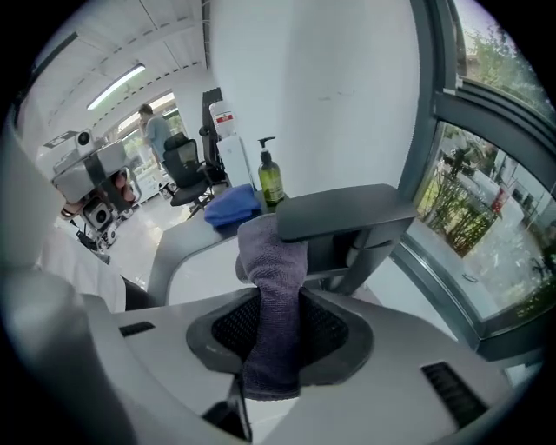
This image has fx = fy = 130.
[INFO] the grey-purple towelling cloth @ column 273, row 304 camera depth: 9.8cm.
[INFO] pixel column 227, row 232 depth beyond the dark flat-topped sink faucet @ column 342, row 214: 26.9cm.
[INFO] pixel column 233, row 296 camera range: 8.2cm.
